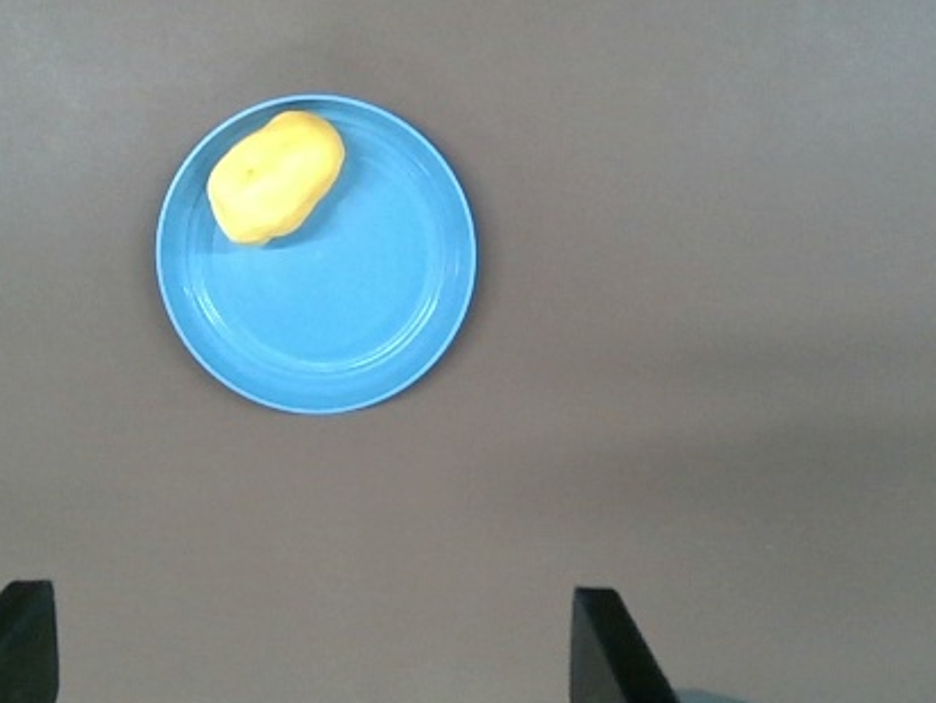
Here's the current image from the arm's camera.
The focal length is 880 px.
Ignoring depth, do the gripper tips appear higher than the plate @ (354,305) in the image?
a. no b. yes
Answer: a
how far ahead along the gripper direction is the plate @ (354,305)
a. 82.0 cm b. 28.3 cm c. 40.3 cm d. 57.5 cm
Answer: c
